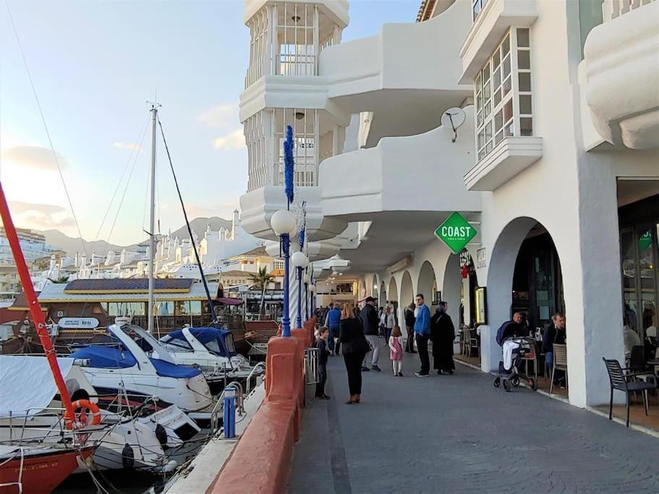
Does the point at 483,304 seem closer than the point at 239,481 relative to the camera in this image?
No

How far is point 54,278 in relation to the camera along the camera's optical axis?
7762 cm

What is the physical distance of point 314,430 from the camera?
328 inches

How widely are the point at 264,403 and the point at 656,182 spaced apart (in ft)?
24.9

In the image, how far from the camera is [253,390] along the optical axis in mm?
11648

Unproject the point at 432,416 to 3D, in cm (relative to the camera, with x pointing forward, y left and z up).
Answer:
(903, -153, -252)

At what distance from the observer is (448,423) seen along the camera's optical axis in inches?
336

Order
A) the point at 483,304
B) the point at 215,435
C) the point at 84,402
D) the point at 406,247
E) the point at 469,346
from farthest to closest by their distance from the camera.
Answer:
the point at 406,247 > the point at 469,346 > the point at 483,304 > the point at 84,402 > the point at 215,435

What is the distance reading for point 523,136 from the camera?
35.6 ft

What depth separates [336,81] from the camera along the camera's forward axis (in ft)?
56.2

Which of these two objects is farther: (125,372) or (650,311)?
(125,372)

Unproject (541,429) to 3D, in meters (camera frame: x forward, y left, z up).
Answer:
(7.98, -2.78, -2.40)

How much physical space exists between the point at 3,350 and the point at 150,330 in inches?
207

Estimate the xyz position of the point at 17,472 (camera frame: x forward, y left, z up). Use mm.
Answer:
(8258, 4230, -3062)

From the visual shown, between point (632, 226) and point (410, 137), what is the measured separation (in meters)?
5.48

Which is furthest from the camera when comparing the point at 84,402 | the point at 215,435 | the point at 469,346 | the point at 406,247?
the point at 406,247

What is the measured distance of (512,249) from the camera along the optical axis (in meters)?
13.9

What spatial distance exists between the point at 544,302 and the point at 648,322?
468 centimetres

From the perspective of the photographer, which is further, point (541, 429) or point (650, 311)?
point (650, 311)

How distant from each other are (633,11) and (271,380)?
597 centimetres

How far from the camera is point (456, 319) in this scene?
66.9ft

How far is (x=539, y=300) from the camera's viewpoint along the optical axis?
651 inches

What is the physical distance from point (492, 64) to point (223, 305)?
2334 cm
